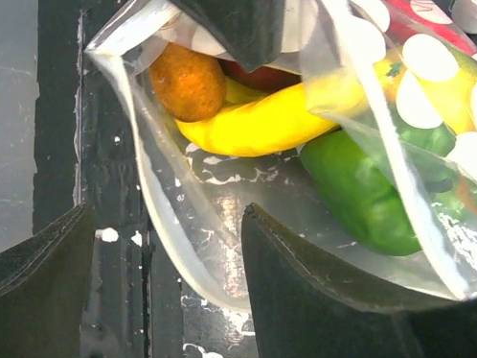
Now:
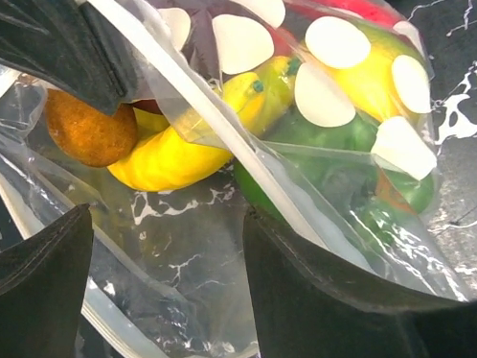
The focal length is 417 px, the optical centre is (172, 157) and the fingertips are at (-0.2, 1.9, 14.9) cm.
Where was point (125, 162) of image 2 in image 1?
[208, 122]
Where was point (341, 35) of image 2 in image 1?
[436, 52]
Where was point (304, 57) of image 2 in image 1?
[404, 63]
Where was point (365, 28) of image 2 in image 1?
[454, 51]
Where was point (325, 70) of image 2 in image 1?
[417, 79]
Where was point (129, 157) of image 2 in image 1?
[212, 119]
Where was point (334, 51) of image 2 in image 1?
[428, 64]
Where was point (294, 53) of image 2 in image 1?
[398, 58]
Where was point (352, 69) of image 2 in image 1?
[439, 84]
